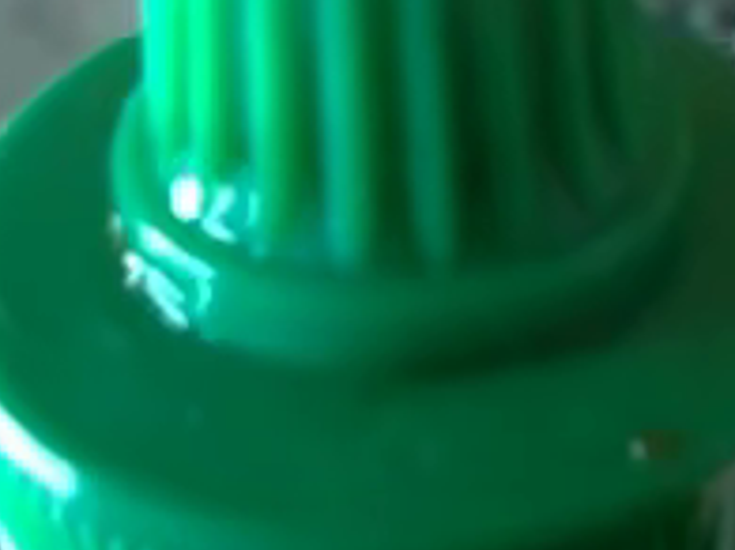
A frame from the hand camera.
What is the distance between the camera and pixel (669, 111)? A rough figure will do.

approximately 6 cm

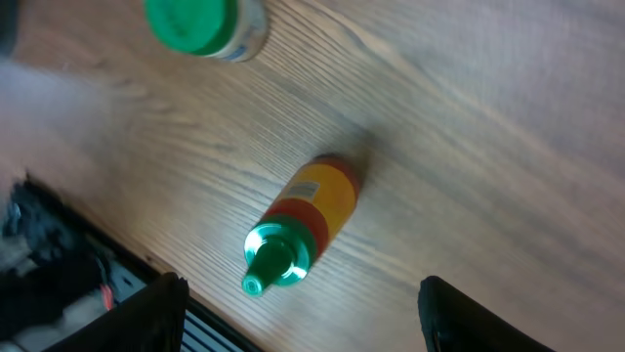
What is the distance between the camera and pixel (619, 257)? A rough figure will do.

approximately 27 cm

